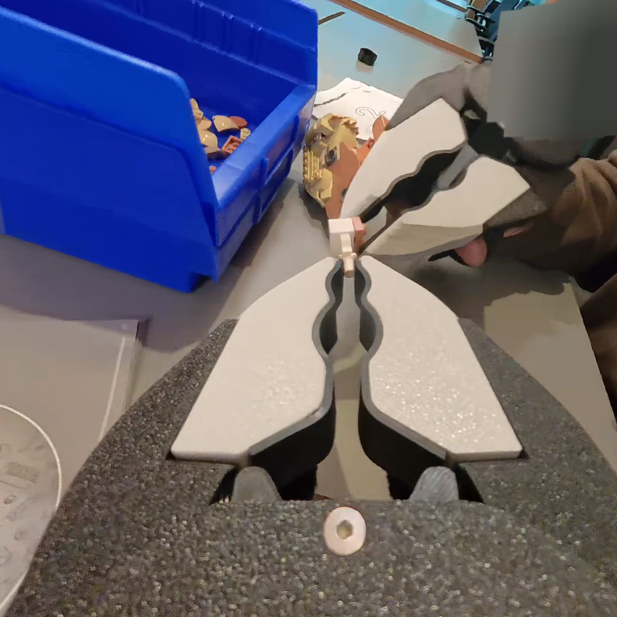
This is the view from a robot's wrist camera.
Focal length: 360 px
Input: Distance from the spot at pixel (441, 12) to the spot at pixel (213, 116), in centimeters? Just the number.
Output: 250.6
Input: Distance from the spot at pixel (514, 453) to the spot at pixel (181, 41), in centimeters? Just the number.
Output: 36.6
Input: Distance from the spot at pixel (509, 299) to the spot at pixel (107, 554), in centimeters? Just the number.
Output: 32.1
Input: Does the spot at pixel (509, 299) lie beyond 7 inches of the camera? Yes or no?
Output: Yes.
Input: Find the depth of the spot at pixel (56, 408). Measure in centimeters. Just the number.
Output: 17.2
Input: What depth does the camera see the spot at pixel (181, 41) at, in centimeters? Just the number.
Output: 29.3
